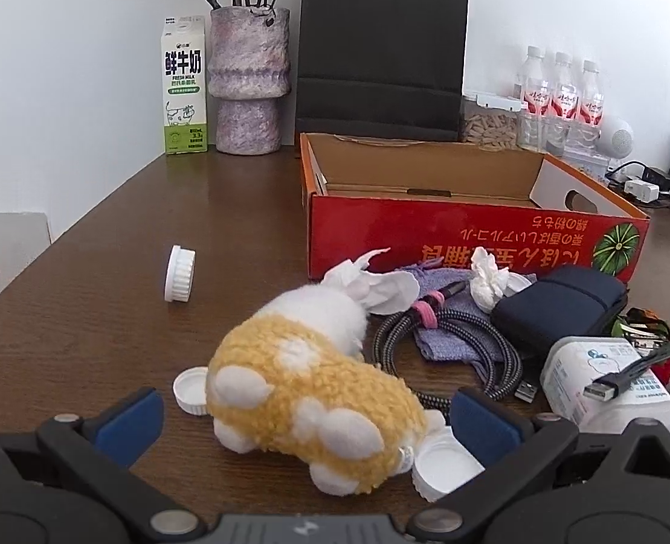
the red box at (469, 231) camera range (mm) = 334
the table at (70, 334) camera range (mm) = 272
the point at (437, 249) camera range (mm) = 340
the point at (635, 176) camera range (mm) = 790
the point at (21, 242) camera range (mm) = 888
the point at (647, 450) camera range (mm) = 76
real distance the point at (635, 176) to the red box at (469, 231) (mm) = 728
